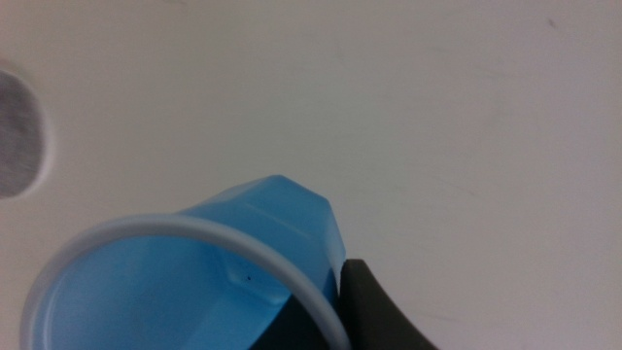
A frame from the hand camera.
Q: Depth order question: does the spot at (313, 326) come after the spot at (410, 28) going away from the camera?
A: No
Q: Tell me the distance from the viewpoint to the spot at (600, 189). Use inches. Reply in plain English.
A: Along the camera's viewing axis, the spot at (600, 189) is 10.3 inches out.
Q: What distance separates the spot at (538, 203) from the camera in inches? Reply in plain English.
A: Along the camera's viewing axis, the spot at (538, 203) is 10.6 inches out.
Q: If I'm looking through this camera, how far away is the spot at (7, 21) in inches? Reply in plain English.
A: The estimated depth of the spot at (7, 21) from the camera is 11.9 inches.
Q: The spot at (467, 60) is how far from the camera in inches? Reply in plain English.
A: The spot at (467, 60) is at a depth of 10.8 inches.
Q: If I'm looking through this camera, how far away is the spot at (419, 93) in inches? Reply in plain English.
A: The depth of the spot at (419, 93) is 11.0 inches.
